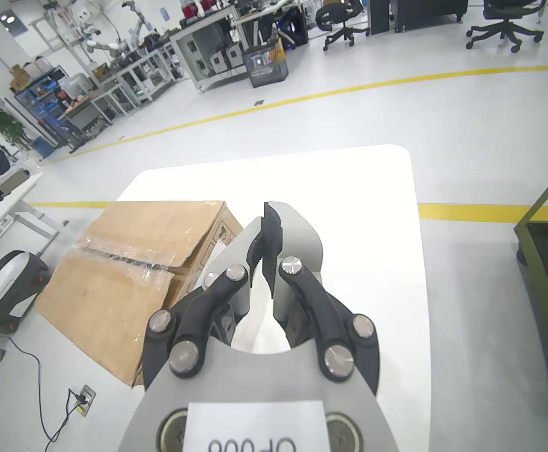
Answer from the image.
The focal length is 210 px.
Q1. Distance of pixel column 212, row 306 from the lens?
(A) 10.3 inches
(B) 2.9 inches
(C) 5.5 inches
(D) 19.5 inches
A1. (B)

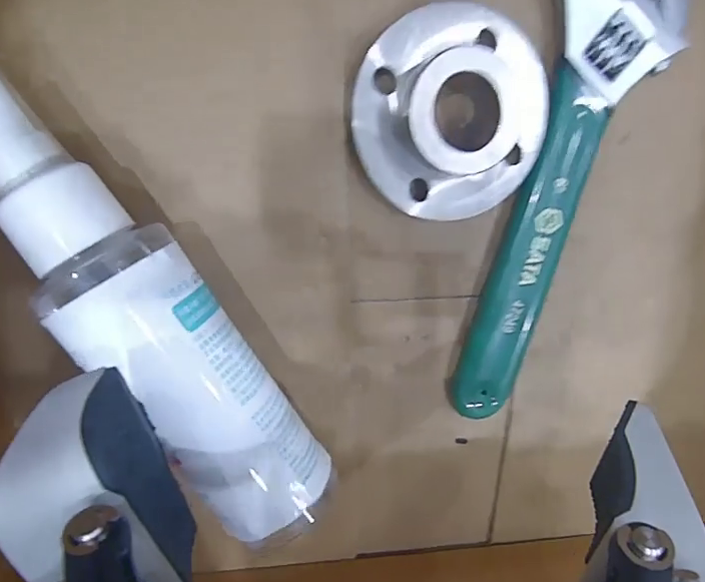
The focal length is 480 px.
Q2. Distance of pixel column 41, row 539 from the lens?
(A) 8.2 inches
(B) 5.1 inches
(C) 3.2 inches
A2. (C)

